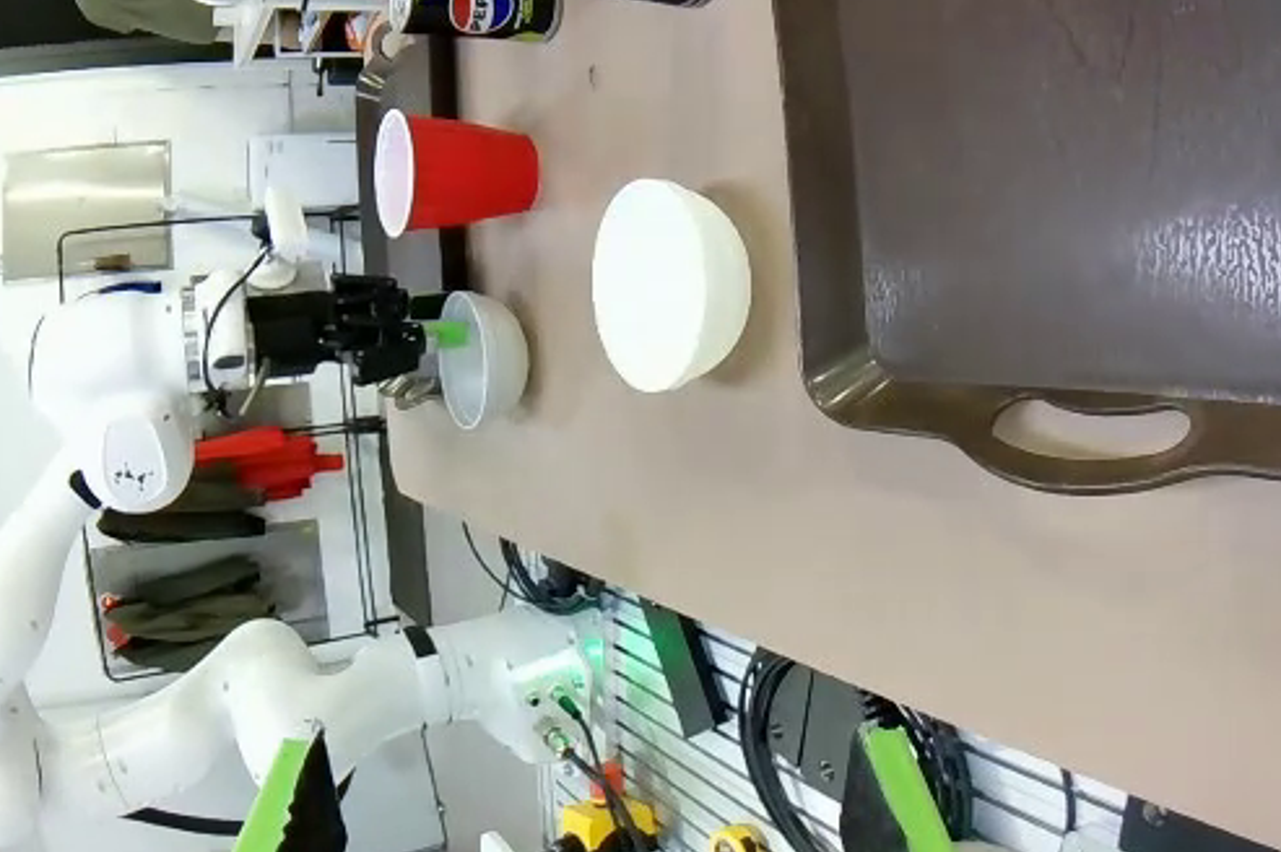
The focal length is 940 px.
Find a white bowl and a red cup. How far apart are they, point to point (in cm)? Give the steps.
White bowl: at (487, 375), depth ≈ 73.7 cm
Red cup: at (445, 170), depth ≈ 64.3 cm
Difference in the image plane ≈ 14.0 cm
Depth difference = 73.7 - 64.3 = 9.4 cm
Total distance = √(difference in the image plane² + depth difference²) = √(14.0² + 9.4²) = 16.9 cm
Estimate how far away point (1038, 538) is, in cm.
33.9
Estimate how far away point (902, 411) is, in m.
0.38
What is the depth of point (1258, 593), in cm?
25.2
